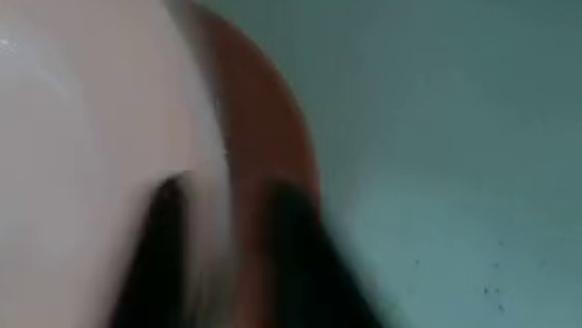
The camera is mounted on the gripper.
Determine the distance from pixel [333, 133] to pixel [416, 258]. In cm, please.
About 3.9 centimeters

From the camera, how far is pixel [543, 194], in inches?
About 6.8 inches

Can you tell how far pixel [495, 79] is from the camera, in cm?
About 18.6 centimeters

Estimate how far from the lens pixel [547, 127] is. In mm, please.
About 180 millimeters

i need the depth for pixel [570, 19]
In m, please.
About 0.194 meters

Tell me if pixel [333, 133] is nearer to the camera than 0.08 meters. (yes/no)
No

